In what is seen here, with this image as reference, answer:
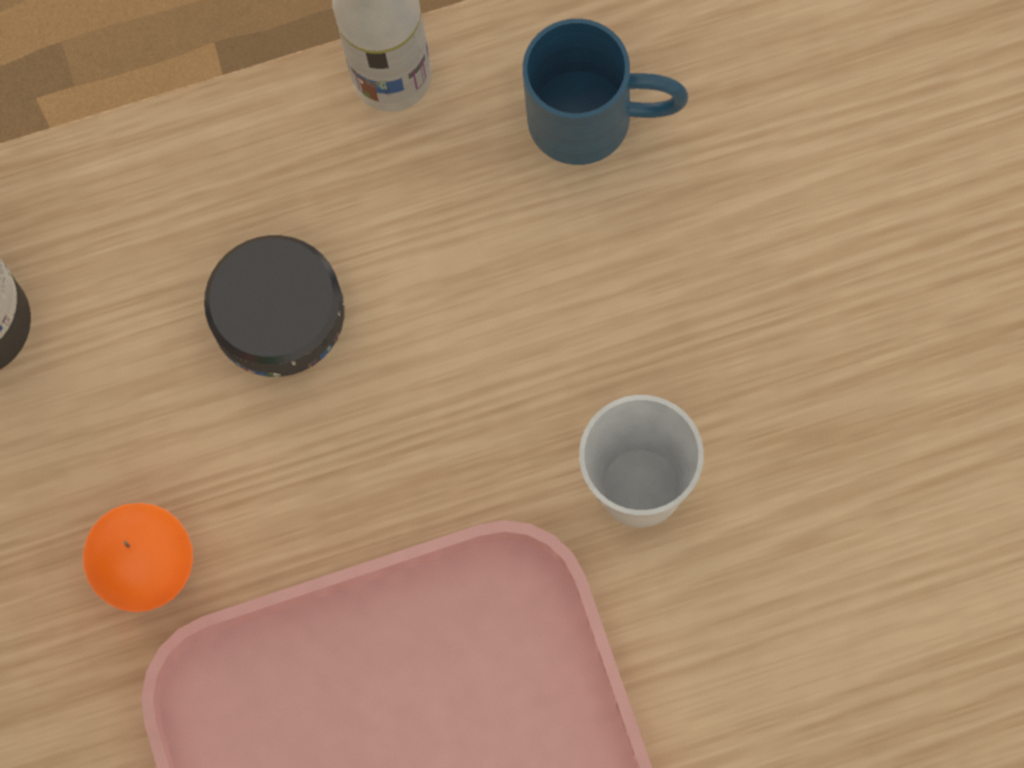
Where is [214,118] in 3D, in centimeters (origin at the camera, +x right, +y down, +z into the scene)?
(-19.3, -17.2, 163.8)

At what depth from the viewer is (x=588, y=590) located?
1513 mm

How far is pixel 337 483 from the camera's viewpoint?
156.5 cm

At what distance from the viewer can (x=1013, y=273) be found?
5.197 ft

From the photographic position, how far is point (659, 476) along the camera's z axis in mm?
1553

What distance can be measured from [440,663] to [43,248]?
0.374 meters

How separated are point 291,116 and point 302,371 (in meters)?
0.174

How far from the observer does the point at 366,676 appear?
1527 mm

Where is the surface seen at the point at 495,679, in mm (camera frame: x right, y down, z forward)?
(-10, 178, 1523)

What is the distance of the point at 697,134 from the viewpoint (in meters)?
1.620

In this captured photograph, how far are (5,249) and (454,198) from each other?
0.951 feet

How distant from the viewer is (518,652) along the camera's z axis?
1.527 m

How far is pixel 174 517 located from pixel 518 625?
21.8 centimetres

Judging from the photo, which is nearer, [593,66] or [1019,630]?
[1019,630]

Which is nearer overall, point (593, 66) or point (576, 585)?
point (576, 585)

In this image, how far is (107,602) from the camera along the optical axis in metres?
1.517
